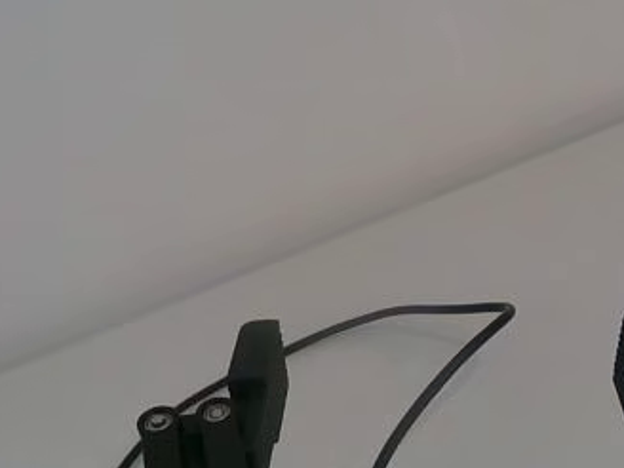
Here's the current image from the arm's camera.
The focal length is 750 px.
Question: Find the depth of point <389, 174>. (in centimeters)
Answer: Around 57.0 cm.

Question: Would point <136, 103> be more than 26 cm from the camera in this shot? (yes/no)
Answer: Yes.

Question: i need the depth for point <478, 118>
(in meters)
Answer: Estimated at 0.584 m.

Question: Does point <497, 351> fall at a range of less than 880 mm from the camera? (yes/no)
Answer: Yes.

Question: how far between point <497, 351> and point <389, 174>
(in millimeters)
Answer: 181 mm

